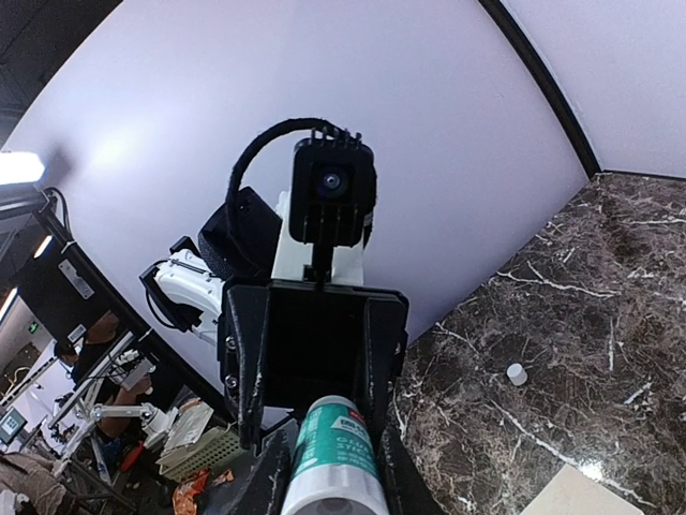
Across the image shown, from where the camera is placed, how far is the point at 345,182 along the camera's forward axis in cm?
16.8

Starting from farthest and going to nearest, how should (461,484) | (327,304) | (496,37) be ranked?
(496,37) > (461,484) > (327,304)

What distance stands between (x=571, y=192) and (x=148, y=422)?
1516mm

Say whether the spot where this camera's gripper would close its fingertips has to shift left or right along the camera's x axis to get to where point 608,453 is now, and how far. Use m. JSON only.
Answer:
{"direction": "right", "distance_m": 0.289}

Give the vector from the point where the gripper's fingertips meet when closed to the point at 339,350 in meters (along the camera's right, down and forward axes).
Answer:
(0.003, -0.003, 0.097)

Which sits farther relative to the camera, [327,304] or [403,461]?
[327,304]

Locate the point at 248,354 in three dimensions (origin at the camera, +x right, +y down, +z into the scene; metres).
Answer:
(-0.033, 0.037, 0.136)

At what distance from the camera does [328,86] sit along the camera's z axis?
62.8cm

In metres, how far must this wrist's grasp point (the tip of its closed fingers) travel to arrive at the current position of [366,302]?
0.092

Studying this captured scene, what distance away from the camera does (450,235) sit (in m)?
0.710

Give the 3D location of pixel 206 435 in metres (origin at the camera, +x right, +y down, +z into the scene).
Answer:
(-0.289, 0.402, 0.739)

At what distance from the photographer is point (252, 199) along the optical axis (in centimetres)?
26.6

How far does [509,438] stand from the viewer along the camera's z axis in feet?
1.270

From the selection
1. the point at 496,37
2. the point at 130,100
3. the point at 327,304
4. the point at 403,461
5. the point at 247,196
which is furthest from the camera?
the point at 496,37

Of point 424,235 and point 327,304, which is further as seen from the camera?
point 424,235

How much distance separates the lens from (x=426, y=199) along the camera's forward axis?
0.691 meters

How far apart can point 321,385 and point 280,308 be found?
0.048 metres

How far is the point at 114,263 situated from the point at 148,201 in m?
0.156

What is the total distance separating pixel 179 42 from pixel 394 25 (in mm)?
416

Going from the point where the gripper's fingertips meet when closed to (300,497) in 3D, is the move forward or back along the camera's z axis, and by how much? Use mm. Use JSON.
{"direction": "back", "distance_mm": 35}

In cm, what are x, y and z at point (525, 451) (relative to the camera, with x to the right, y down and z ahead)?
(22.9, 22.9, 35.5)

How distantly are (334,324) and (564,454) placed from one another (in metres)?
0.340

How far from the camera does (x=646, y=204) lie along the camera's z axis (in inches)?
18.91

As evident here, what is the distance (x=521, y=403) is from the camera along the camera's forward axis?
1.363ft

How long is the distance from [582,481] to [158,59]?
2.972 ft

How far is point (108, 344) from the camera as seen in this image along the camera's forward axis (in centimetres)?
79.5

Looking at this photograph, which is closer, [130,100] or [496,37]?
[130,100]
